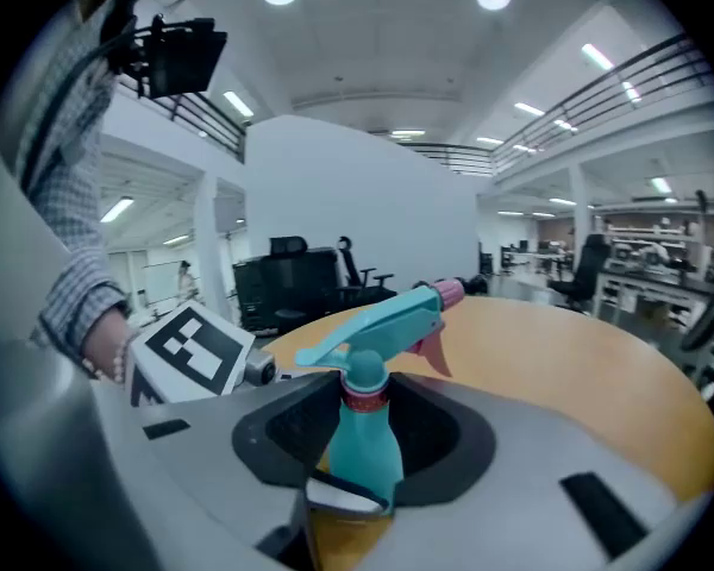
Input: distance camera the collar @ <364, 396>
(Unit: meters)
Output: 0.09
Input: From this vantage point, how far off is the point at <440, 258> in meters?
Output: 2.68
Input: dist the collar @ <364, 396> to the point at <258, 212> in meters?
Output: 2.94
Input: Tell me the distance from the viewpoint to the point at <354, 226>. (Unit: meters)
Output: 2.46
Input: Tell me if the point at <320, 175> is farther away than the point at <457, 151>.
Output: No.
